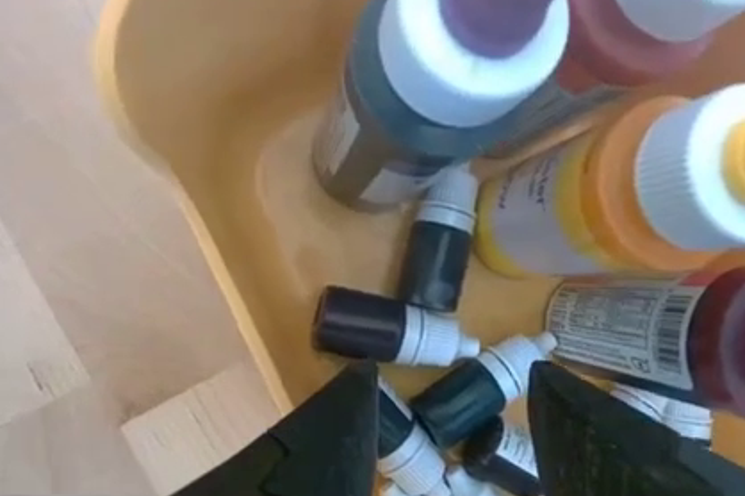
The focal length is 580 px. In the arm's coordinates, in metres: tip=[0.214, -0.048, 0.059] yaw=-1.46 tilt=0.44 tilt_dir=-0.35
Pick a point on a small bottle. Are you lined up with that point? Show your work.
Small bottle: at (369, 327)
Where the gripper would land: (388, 371)
Gap right in the picture ≈ -0.006 m
Gap up in the picture ≈ 0.013 m
Picture right, in the arm's axes = (cos(yaw), sin(yaw)) = (cos(-1.46), sin(-1.46)) = (0.111, -0.994)
Picture up, in the arm's axes = (-sin(yaw), cos(yaw)) = (0.994, 0.111)
Move = gap right · picture right + gap up · picture up = -0.006 · (0.111, -0.994) + 0.013 · (0.994, 0.111) = (0.012, 0.007) m
Goal = tip + move = (0.214, -0.048) + (0.012, 0.007) = (0.226, -0.041) m
Length of the move = √(0.012² + 0.007²) = 0.014 m
Lined up (within 0.02 m)? 0.014 < 0.02, so yes
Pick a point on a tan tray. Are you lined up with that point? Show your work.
Tan tray: at (220, 52)
Where the gripper would land: (388, 371)
Gap right in the picture ≈ -0.045 m
Gap up in the picture ≈ 0.072 m
Picture right, in the arm's axes = (cos(yaw), sin(yaw)) = (cos(-1.46), sin(-1.46)) = (0.111, -0.994)
Picture up, in the arm's axes = (-sin(yaw), cos(yaw)) = (0.994, 0.111)
Move = gap right · picture right + gap up · picture up = -0.045 · (0.111, -0.994) + 0.072 · (0.994, 0.111) = (0.067, 0.053) m
Goal = tip + move = (0.214, -0.048) + (0.067, 0.053) = (0.281, 0.005) m
Length of the move = √(0.067² + 0.053²) = 0.085 m
Lined up (within 0.02 m)? 0.085 ≥ 0.02, so no
